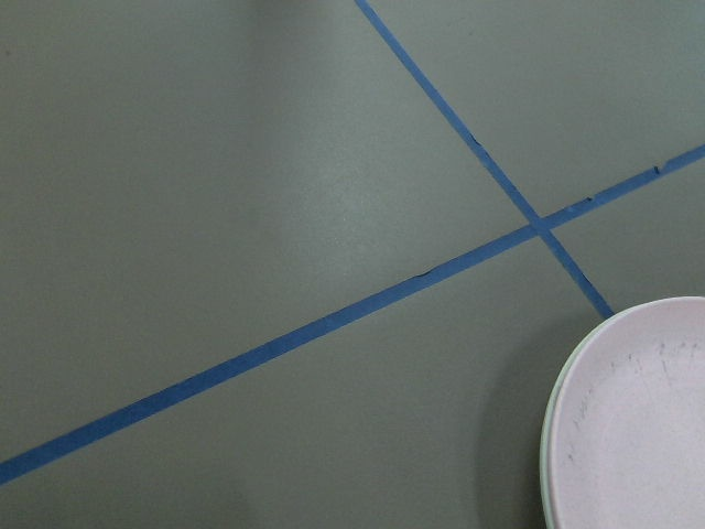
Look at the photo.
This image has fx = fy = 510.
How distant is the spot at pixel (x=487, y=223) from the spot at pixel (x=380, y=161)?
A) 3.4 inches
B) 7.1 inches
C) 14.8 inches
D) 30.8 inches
A

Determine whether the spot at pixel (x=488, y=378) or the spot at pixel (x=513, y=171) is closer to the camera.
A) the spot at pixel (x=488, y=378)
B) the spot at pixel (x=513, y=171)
A

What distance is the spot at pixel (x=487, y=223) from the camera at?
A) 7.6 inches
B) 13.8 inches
B

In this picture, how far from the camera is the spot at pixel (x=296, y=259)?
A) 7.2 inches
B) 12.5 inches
B

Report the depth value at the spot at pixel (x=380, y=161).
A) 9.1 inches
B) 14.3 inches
B

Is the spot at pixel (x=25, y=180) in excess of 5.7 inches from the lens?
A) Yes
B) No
A

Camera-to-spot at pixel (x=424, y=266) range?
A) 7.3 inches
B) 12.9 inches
B

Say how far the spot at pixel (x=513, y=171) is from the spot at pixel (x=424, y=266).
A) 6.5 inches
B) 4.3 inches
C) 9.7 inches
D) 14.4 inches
B

